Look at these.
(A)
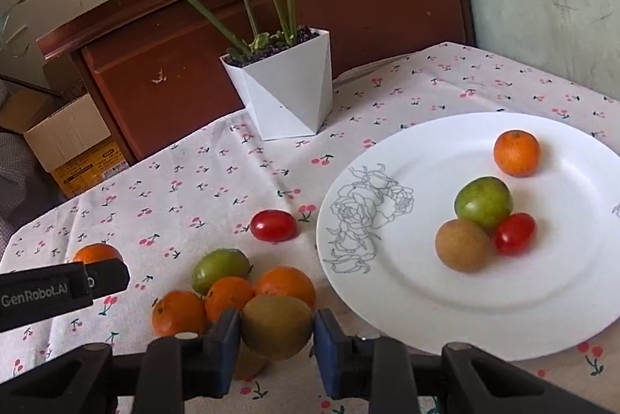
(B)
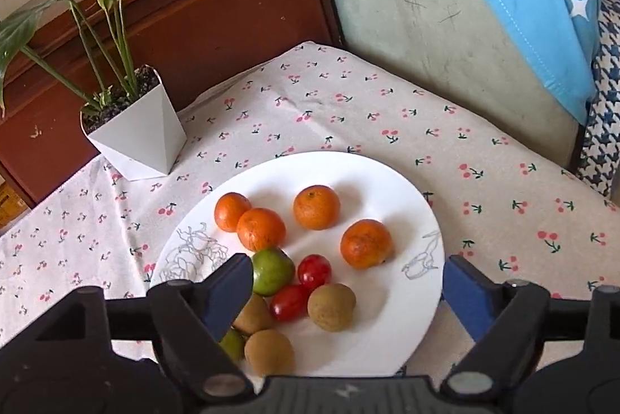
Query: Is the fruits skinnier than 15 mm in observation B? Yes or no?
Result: no
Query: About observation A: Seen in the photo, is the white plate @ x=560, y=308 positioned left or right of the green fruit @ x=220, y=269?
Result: right
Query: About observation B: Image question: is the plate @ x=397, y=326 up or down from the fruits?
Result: down
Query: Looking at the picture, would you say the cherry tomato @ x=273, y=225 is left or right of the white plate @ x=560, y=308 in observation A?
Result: left
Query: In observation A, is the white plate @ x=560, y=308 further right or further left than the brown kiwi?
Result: right
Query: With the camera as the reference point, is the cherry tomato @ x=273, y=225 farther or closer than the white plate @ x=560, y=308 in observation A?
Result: farther
